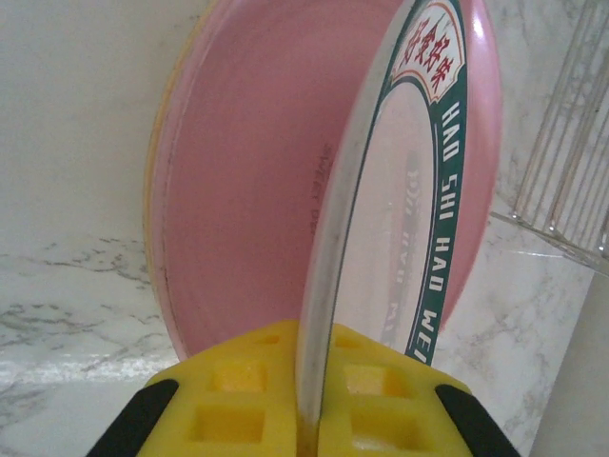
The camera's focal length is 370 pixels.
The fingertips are 7cm off the counter.
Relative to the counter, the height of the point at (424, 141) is 3cm.
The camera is 13cm above the counter.
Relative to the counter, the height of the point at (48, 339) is 0cm.
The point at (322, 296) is 9cm above the counter.
